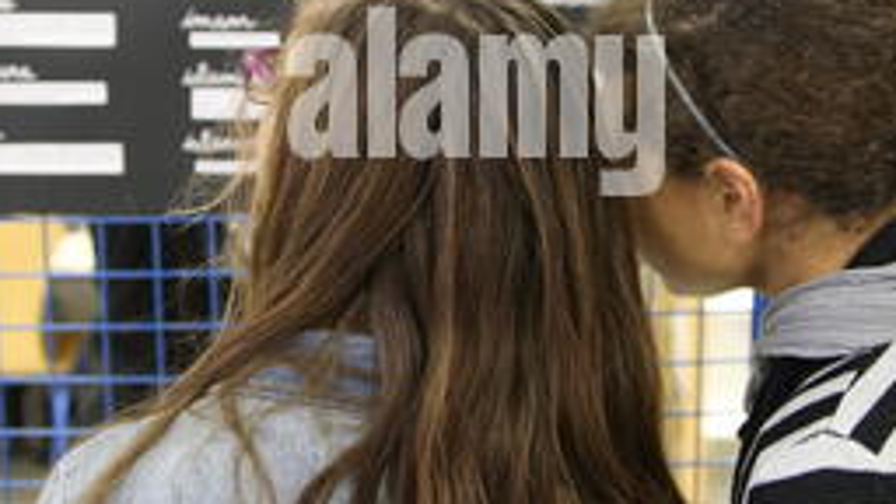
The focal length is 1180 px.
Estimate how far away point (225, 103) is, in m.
1.42
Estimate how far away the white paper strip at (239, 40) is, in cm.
140.7
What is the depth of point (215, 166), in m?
1.43
